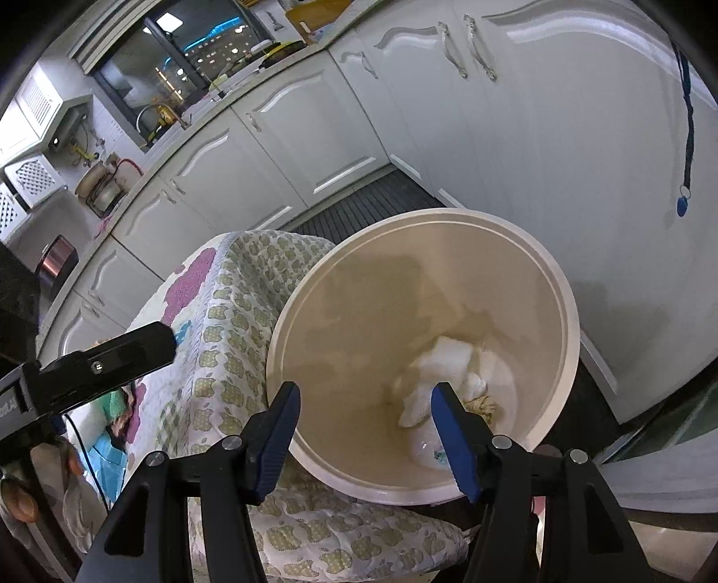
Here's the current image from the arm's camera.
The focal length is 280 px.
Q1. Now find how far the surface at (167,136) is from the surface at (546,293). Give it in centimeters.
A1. 196.4 centimeters

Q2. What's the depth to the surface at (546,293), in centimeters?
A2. 18.5 centimeters

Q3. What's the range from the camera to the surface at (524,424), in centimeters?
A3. 29.2 centimeters

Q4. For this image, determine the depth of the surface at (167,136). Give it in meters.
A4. 1.107 meters

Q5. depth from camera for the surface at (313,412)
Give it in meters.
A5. 0.258 meters

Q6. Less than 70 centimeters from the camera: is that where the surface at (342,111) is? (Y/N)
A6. N

